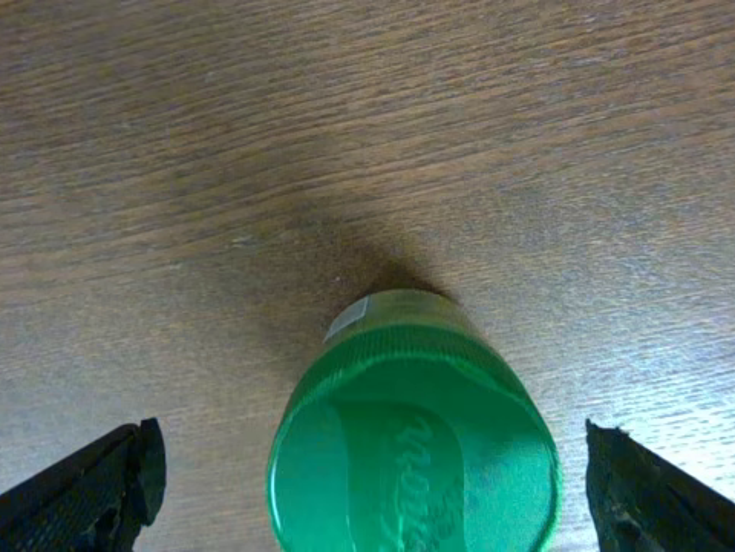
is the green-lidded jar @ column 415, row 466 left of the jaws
no
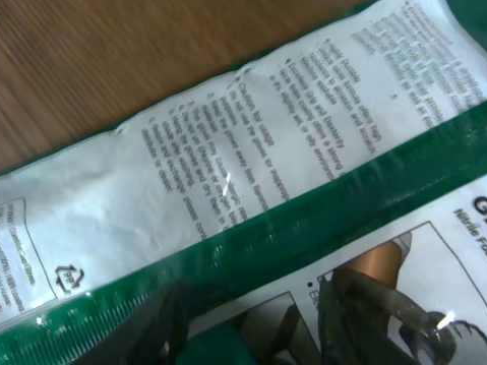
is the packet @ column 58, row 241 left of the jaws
yes
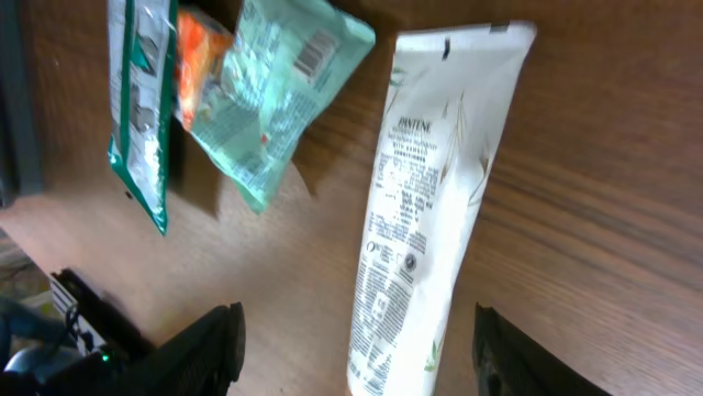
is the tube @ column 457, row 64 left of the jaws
no
